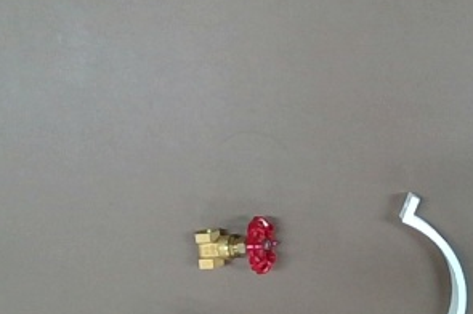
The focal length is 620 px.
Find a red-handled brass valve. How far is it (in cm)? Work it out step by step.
Location: (220, 245)
Opposite edges: (198, 245), (276, 245)
Apparent size = 276 - 198 = 78 px
Physical size ≈ 7.3 cm
Distance from the camera = focal length · physical size / apparent size = 620 · 7.3 / 78 = 58.0 cm
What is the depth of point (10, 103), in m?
0.595
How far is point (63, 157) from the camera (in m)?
0.597
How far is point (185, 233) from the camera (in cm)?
59.7
